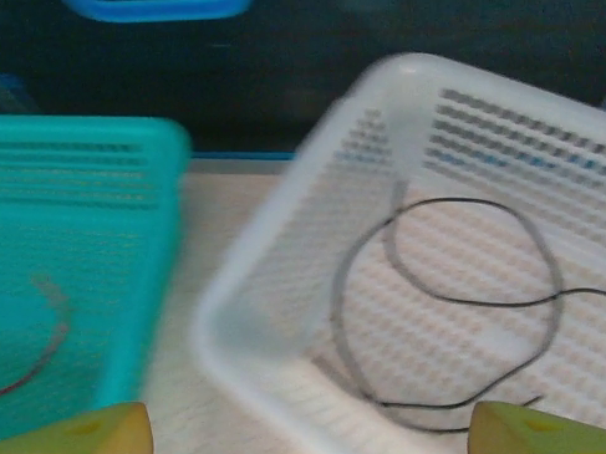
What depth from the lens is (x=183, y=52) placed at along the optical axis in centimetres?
38.1

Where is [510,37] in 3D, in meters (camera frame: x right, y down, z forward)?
(0.140, -0.127, 0.331)

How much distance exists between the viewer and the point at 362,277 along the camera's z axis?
384 millimetres

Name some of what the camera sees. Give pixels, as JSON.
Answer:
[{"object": "black cable", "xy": [339, 316]}]

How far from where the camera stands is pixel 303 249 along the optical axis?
1.114 feet

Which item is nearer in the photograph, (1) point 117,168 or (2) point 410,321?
(2) point 410,321

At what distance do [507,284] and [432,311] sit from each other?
60mm

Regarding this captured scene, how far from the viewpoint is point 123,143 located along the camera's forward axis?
1.209 feet

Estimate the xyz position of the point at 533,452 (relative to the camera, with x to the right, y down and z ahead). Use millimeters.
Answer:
(33, 32, 68)

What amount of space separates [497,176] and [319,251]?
0.495 ft

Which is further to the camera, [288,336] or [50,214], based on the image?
[50,214]

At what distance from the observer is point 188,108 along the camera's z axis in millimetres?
438

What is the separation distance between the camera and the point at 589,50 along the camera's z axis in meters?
0.33

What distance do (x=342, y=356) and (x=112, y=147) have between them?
23.7 cm

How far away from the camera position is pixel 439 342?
1.155 ft

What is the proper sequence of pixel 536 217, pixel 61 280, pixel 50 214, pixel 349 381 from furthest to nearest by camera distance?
pixel 50 214, pixel 61 280, pixel 536 217, pixel 349 381

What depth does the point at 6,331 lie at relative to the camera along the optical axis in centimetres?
41.0

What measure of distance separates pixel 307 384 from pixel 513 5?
0.930 ft
